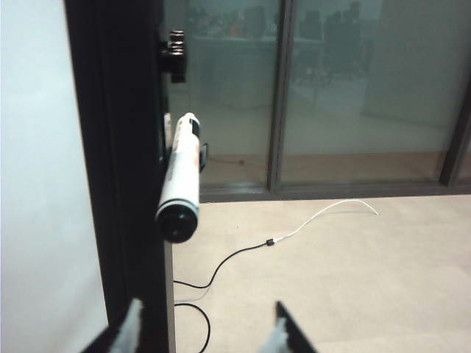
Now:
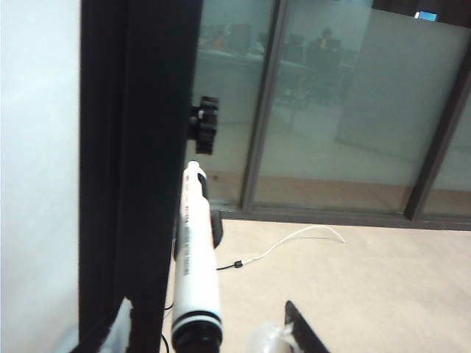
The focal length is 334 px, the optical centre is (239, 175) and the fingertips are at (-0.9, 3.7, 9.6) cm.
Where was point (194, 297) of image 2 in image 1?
[175, 192]
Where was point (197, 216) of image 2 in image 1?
[185, 146]
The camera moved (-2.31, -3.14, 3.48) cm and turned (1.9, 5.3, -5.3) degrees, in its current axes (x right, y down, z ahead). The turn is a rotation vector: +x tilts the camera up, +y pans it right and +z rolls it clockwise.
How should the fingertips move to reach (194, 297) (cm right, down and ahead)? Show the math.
In image 1: (175, 192)
Lens distortion: small
Without the rotation = (175, 192) rotated by (-1.9, -5.3, 5.3) degrees = (140, 196)
Parallax in y = 196 − 297 = -101 px
Pixels from centre = 196 − 175 = 21 px
Depth = (focal length × move down − pixels from centre × move ahead) ÷ parallax = (334 × (-3.14) − 21 × 3.48) ÷ (-101) = (-1048.76 − 73.08) ÷ (-101) = -1121.84 ÷ (-101) = 11.1 cm
Right of the camera = (x − centre x) × depth ÷ focal length = (194 − 239) × 11.1 ÷ 334 = -1.5 cm
Down from the camera = (y − centre y) × depth ÷ focal length = (297 − 175) × 11.1 ÷ 334 = 4.1 cm
Offset = (right, down, depth) − fingertips = (-1.5, 4.1, 11.1) − (-0.9, 3.7, 9.6) = (-0.6, 0.4, 1.5) cm
Between the fingers? maybe
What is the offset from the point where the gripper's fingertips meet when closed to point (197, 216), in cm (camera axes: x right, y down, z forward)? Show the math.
In image 1: (185, 146)
Lens distortion: small
Without the rotation = (185, 146) rotated by (-1.9, -5.3, 5.3) degrees = (155, 150)
Parallax in y = 150 − 216 = -66 px
Pixels from centre = 150 − 175 = -25 px
Depth = (focal length × move down − pixels from centre × move ahead) ÷ parallax = (334 × (-3.14) − (-25) × 3.48) ÷ (-66) = (-1048.76 − (-87)) ÷ (-66) = -961.76 ÷ (-66) = 14.6 cm
Right of the camera = (x − centre x) × depth ÷ focal length = (197 − 239) × 14.6 ÷ 334 = -1.8 cm
Down from the camera = (y − centre y) × depth ÷ focal length = (216 − 175) × 14.6 ÷ 334 = 1.8 cm
Offset = (right, down, depth) − fingertips = (-1.8, 1.8, 14.6) − (-0.9, 3.7, 9.6) = (-0.9, -1.9, 5.0) cm
Between the fingers? no
